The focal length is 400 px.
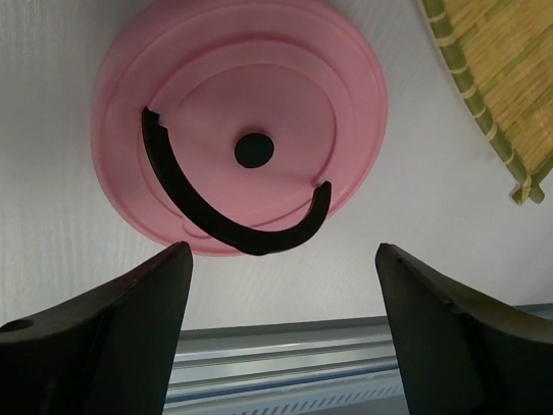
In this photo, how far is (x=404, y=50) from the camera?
0.566 ft

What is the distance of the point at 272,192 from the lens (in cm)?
18.2

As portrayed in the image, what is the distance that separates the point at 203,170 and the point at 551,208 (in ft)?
0.94

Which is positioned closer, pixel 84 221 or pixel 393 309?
pixel 393 309

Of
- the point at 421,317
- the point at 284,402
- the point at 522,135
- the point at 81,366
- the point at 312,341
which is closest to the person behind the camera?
the point at 81,366

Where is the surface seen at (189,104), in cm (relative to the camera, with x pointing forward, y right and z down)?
(14.3, -3.1, -3.7)

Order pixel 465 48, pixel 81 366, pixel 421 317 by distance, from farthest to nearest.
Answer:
pixel 465 48, pixel 421 317, pixel 81 366

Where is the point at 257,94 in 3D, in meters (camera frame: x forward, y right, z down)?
(0.149, -0.007, -0.042)

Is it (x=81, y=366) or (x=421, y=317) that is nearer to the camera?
(x=81, y=366)

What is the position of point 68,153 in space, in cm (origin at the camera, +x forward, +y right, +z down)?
(15.9, -8.2, -2.1)

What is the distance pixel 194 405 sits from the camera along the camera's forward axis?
0.33 m

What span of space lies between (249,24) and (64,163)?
0.301ft

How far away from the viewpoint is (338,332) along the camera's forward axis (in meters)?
0.33

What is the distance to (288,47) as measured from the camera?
5.52 inches

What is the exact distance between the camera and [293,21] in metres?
0.14

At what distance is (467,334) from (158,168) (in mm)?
107

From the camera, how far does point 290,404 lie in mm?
386

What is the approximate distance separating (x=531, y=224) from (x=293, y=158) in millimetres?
243

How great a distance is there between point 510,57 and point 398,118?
6.0cm

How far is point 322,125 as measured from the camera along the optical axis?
0.17m

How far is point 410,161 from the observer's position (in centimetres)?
22.0
